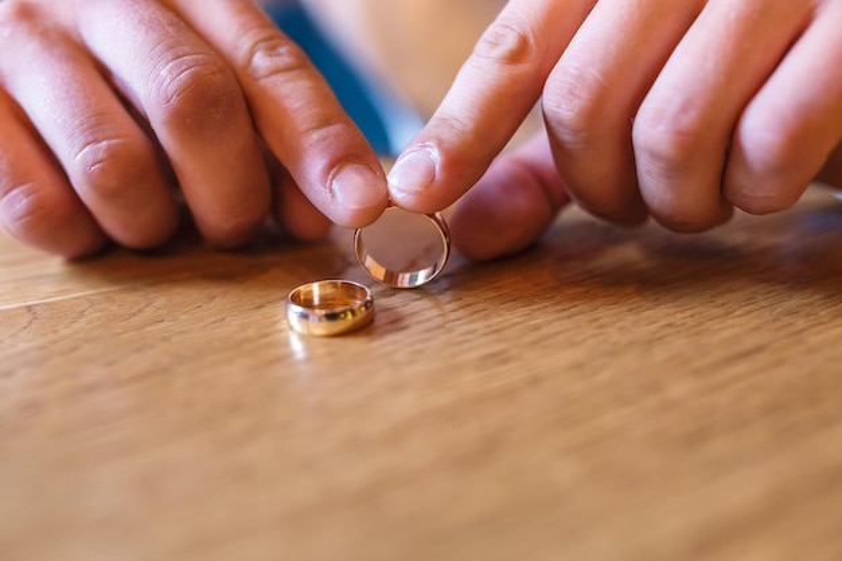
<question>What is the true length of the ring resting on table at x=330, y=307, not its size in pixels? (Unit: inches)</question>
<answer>I'd say 0.7 inches.</answer>
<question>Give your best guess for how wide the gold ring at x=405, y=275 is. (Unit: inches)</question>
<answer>My estimate is 0.8 inches.</answer>
